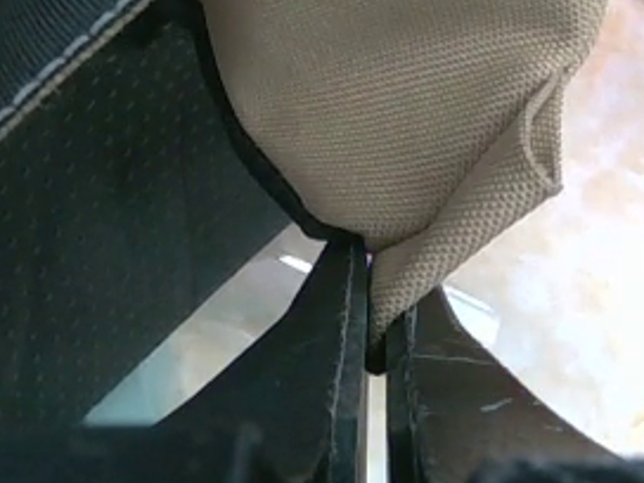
Query: Give me the range from the camera to the surface at <313, 327>. Give it in centimeters. Format: JSON
Result: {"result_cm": 10.7}
Query: What distance is the surface at <600, 403> from the camera at? Give it in centimeters. Format: JSON
Result: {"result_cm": 38.7}
Query: Is the surface at <633, 39> or the surface at <614, 439> the nearer one? Format: JSON
Result: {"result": "surface at <614, 439>"}
Query: Can you see whether the surface at <422, 98> or the surface at <583, 413> is farther from the camera? Format: JSON
Result: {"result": "surface at <583, 413>"}
Query: How much is the distance from the surface at <479, 117> to the surface at <614, 439>? Give it in centimeters. Format: JSON
Result: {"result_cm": 29.5}
Query: Calculate the distance from the surface at <633, 39> to the surface at <422, 98>. Give it in centimeters. Format: JSON
Result: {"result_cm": 40.9}
Query: Is distance camera to the surface at <479, 117> smaller than 20cm? Format: JSON
Result: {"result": true}
